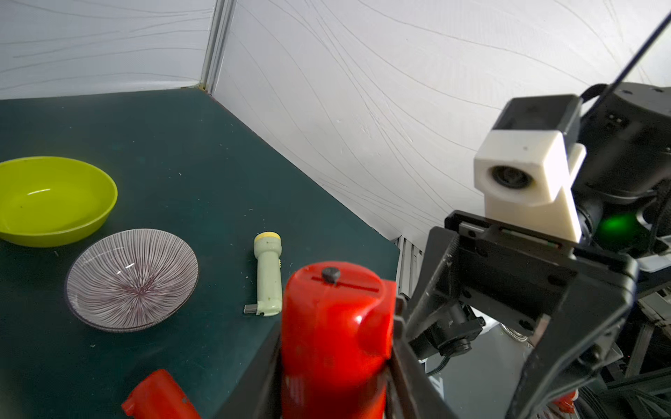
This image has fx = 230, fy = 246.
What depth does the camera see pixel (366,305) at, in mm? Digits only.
70
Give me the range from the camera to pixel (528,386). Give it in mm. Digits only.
104
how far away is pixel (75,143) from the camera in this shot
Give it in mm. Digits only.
370
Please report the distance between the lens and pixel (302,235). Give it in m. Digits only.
0.501
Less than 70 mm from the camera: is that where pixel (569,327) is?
nope
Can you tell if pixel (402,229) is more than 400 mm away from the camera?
yep
